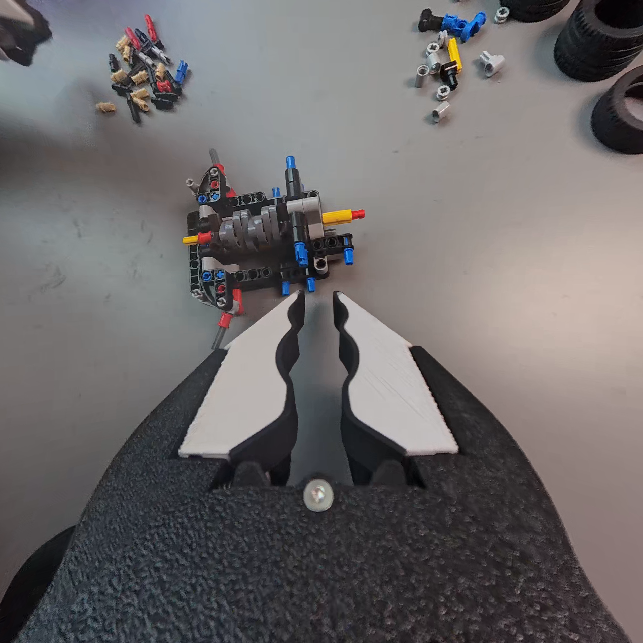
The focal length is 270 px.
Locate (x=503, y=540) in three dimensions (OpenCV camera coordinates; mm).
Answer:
(31, 37, 46)

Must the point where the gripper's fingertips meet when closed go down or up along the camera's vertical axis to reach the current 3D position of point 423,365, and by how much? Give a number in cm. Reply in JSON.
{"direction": "down", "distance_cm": 2.9}

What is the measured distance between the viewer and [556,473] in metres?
0.137

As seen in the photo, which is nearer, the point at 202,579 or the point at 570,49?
the point at 202,579

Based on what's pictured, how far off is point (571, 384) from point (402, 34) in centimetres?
24.4

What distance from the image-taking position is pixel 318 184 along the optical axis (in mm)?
178

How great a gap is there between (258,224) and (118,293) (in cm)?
12.2

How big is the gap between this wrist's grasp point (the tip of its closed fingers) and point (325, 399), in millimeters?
60

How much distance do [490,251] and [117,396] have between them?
250 millimetres

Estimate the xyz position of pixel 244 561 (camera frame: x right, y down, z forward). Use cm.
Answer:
(-1.2, 3.9, 4.3)

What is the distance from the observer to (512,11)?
0.562ft

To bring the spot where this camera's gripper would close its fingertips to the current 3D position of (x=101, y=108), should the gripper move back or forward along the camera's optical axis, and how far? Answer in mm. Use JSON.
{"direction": "forward", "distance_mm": 56}

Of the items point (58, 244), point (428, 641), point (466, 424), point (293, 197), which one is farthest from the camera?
point (58, 244)

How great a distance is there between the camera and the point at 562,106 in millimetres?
161

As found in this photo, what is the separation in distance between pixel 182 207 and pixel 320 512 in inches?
8.17

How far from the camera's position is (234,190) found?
0.187m

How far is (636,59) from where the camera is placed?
0.159 m

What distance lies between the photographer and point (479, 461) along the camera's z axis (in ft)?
0.202

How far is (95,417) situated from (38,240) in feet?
0.473

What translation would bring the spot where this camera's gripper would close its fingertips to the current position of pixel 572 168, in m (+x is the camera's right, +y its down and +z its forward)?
(0.145, -0.074, 0.003)

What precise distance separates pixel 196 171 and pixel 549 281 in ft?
0.777

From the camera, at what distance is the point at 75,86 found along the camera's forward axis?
22.2cm

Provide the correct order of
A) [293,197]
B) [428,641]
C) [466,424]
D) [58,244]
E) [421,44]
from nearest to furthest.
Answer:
[428,641] < [466,424] < [293,197] < [421,44] < [58,244]

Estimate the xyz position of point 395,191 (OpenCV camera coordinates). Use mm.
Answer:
(47, -82, 170)

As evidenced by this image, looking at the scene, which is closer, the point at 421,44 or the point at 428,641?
the point at 428,641

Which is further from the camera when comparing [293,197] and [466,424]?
[293,197]

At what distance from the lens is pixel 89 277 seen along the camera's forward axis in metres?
0.194
